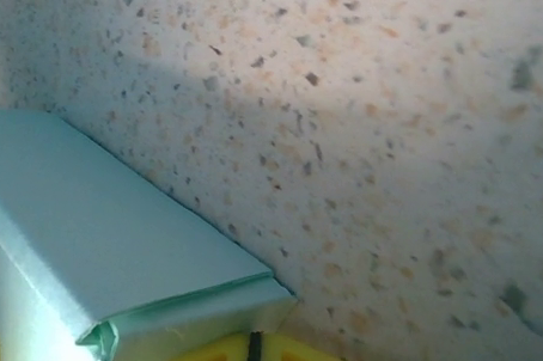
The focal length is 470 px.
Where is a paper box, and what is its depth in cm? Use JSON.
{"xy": [97, 277], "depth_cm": 7.7}
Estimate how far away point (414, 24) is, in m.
0.07
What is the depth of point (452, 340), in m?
0.07
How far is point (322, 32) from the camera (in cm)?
8.4
